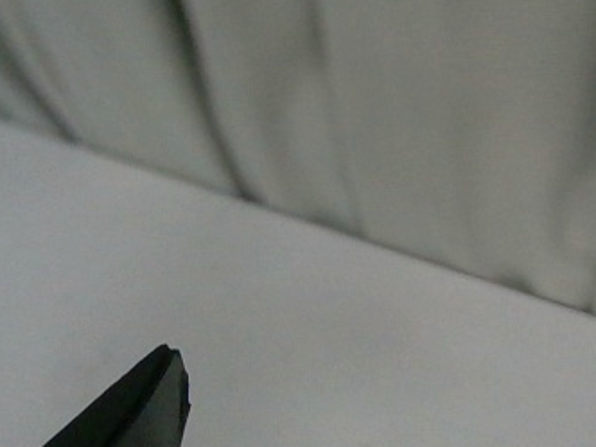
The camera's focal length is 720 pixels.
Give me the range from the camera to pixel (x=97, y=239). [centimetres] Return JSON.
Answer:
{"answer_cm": 49.3}
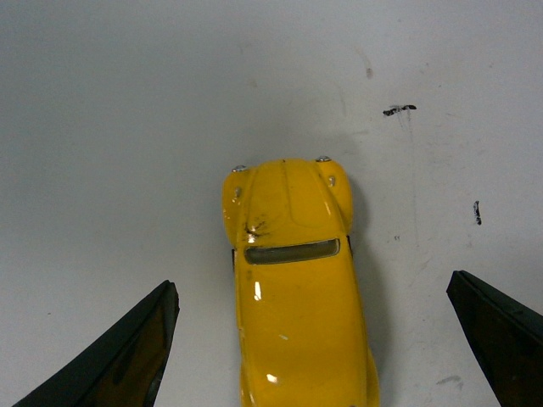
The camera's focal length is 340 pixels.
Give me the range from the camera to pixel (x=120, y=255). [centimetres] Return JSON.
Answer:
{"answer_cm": 14.4}
